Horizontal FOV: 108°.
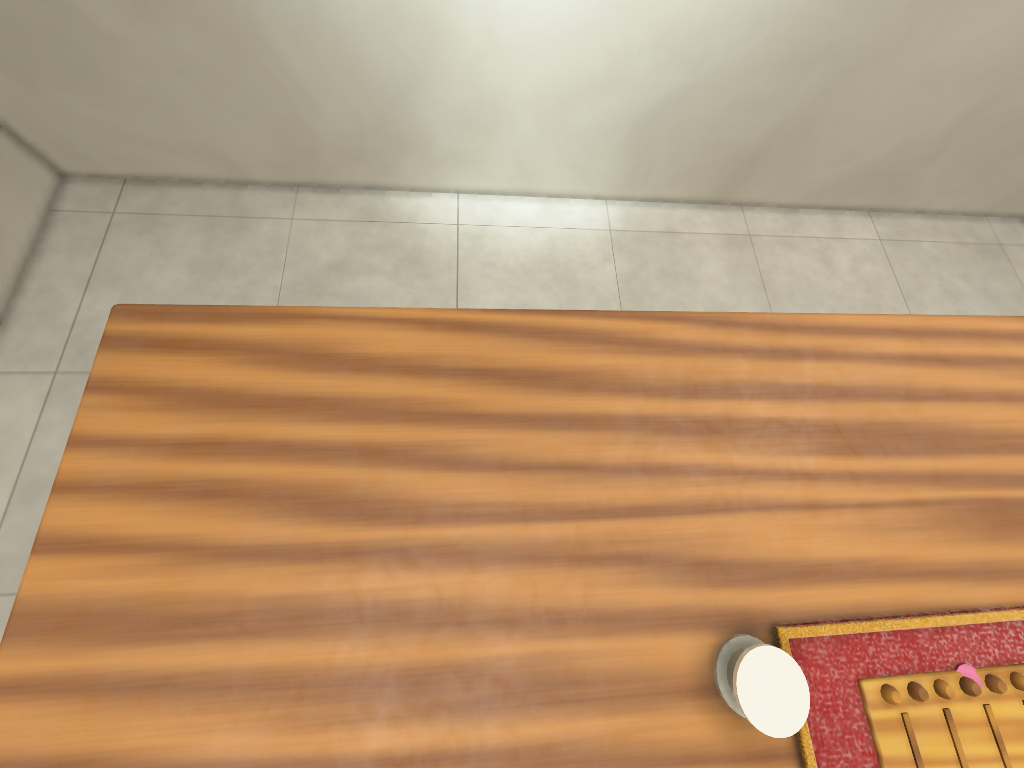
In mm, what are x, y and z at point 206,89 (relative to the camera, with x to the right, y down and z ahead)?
(-888, -856, 1097)

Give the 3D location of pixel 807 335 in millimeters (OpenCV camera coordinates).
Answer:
(389, -64, 497)

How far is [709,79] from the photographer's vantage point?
1.122 meters

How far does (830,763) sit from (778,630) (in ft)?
0.369

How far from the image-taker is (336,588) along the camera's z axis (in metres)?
0.357

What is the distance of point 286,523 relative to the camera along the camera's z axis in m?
0.371

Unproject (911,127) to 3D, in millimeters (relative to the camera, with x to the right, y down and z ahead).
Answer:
(1371, -880, 1295)

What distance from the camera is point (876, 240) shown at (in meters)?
1.622

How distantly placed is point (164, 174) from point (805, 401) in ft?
6.572

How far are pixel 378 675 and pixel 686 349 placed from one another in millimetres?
475

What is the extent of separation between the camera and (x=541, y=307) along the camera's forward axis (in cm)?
136.6

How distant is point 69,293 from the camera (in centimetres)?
122.0

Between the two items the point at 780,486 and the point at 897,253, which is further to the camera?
the point at 897,253

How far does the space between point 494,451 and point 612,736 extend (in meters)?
0.277

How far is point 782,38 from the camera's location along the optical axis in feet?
3.377

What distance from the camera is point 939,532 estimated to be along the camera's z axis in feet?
1.408

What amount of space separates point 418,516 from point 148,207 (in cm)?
171.7

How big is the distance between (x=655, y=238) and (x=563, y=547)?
4.761 feet

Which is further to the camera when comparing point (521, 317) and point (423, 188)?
point (423, 188)

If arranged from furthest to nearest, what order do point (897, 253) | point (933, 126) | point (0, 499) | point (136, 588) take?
1. point (897, 253)
2. point (933, 126)
3. point (0, 499)
4. point (136, 588)

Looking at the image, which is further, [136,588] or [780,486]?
[780,486]

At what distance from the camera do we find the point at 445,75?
108.5 centimetres

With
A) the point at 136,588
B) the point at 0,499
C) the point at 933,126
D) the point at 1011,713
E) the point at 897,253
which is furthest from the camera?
the point at 897,253
